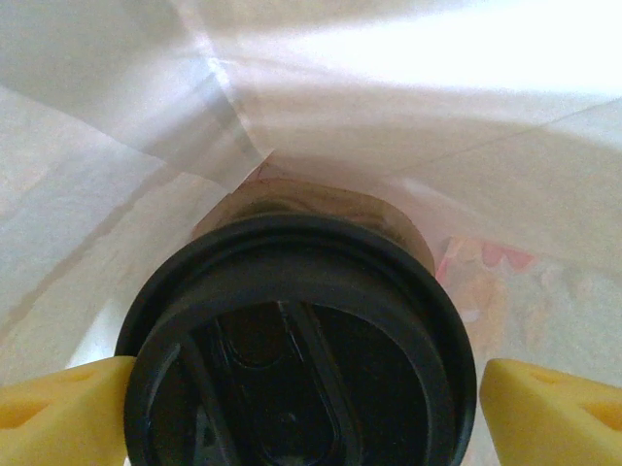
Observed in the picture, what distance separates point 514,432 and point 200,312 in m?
0.070

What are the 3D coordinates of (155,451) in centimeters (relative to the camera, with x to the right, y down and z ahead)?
(-3.3, 4.8, 8.4)

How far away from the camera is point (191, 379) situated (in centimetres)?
8.3

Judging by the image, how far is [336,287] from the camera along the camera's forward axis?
0.075 meters

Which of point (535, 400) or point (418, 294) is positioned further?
point (418, 294)

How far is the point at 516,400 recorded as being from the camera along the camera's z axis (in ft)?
0.259

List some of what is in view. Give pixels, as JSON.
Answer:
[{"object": "takeout coffee", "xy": [296, 340]}]

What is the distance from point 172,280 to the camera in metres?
0.093

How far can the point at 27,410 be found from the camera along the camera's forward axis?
0.069 m

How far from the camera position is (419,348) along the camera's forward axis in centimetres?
7.7

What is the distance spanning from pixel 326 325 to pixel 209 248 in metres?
0.033

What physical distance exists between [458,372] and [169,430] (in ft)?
0.229

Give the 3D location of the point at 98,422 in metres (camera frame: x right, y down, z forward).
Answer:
(-0.042, 0.038, 0.076)

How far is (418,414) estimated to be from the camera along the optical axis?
0.280 ft

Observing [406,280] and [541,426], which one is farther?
[406,280]

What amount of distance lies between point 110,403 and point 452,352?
3.11 inches

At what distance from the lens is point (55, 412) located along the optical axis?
6.5 cm

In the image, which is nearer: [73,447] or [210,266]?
[73,447]
